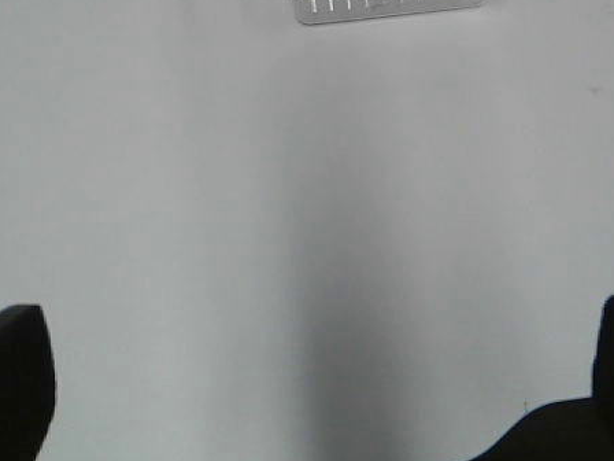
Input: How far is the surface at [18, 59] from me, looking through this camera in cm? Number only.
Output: 39.5
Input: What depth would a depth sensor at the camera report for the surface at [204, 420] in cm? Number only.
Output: 36.2
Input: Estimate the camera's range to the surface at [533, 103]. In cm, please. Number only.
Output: 39.7
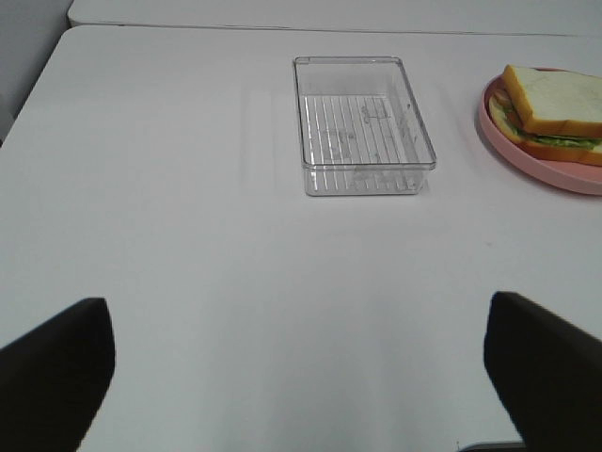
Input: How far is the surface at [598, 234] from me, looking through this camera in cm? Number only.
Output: 46.5
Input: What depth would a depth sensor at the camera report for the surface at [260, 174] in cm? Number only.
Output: 49.7
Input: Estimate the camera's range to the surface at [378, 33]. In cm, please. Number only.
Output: 70.5
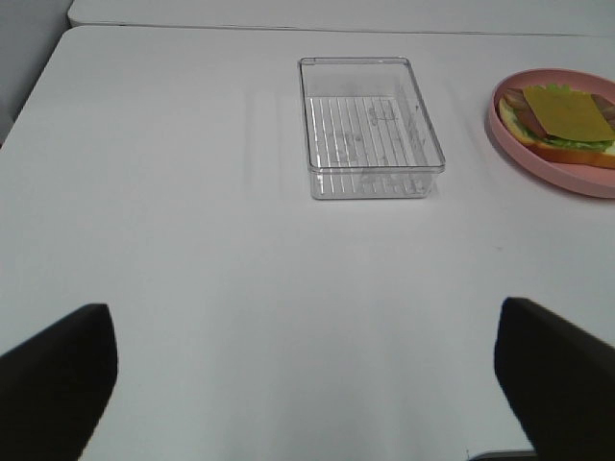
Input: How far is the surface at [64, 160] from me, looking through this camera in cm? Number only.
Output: 49.7
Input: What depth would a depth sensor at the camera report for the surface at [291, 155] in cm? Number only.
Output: 52.2
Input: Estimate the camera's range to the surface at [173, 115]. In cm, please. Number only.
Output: 55.4
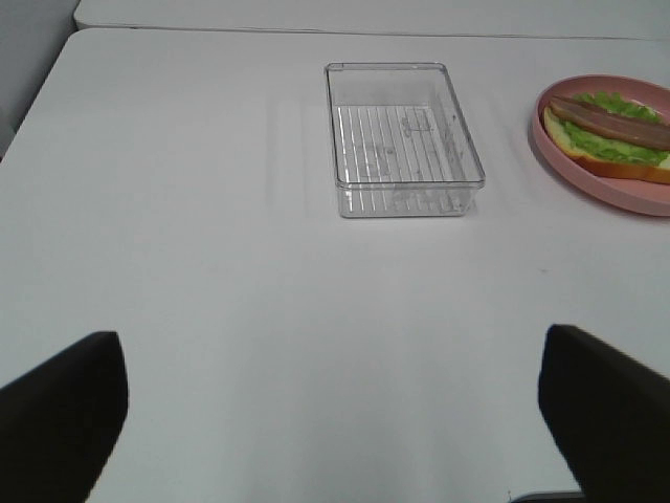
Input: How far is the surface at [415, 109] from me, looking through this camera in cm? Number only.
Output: 59.6
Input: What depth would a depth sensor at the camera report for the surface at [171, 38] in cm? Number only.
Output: 66.7
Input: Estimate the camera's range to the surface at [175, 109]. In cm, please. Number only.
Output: 57.2
